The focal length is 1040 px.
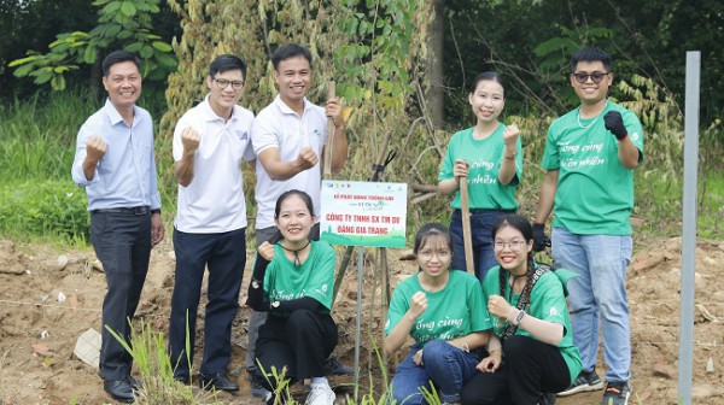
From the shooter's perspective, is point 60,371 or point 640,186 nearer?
point 60,371

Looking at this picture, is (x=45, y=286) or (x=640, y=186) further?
(x=640, y=186)

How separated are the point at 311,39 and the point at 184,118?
275 cm

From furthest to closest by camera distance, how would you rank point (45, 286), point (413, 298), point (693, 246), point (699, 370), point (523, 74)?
point (523, 74) → point (45, 286) → point (699, 370) → point (413, 298) → point (693, 246)

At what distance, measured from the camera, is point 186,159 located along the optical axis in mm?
5125

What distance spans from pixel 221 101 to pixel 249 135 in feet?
0.84

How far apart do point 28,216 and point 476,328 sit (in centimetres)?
491

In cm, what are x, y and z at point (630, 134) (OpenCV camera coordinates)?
(129, -33, 500)

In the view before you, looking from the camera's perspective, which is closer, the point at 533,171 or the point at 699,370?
the point at 699,370

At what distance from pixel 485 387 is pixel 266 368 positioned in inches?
44.0

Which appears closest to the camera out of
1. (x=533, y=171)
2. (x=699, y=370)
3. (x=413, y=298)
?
(x=413, y=298)

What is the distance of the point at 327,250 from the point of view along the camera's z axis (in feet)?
17.5

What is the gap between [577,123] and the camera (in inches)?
204

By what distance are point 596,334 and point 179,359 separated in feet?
7.07

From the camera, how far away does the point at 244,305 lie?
6.74 metres

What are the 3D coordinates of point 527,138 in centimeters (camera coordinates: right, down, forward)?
(152, -59, 954)

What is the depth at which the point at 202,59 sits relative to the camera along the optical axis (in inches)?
332

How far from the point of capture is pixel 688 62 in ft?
12.5

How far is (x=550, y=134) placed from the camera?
17.4 feet

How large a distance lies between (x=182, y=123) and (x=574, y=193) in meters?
2.00

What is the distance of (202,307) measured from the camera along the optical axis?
6656 mm

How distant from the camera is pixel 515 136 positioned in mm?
4953

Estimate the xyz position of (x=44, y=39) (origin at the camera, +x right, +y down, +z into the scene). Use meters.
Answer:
(-4.22, -2.17, 13.81)
